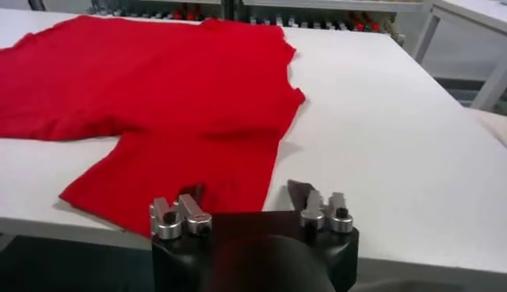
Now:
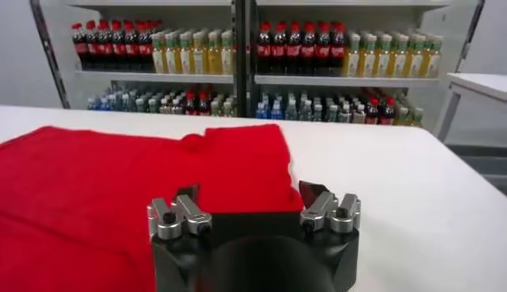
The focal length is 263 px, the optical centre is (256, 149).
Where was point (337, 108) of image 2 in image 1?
hidden
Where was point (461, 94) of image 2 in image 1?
[440, 17]
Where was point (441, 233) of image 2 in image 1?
[374, 94]
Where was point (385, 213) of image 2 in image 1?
[337, 84]
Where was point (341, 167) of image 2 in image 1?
[310, 57]
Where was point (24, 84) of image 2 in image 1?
out of view
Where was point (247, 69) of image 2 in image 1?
out of view
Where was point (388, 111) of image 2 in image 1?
hidden
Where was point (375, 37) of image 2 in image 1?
out of view
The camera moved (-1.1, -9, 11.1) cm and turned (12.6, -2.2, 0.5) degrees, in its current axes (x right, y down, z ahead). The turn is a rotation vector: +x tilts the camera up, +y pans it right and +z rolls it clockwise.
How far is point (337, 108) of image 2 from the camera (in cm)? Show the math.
Match in image 1: hidden, so can't triangulate
Depth by eye: about 136.4 cm
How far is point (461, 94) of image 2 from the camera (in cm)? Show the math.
Match in image 1: (440, 17)
Lens distortion: small
With the camera's turn undone = (440, 17) rotated by (-12.6, 2.2, -0.5) degrees = (439, 79)
Parallax in x = 439 - 461 = -22 px
Pixels from centre = 439 - 256 = 183 px
Depth = (focal length * move right - pixels from centre * move ahead) / parallax = (263 * (-1.1) - 183 * 11.1) / (-22) = (-289.3 - 2031.3) / (-22) = -2320.6 / (-22) = 105.5 cm
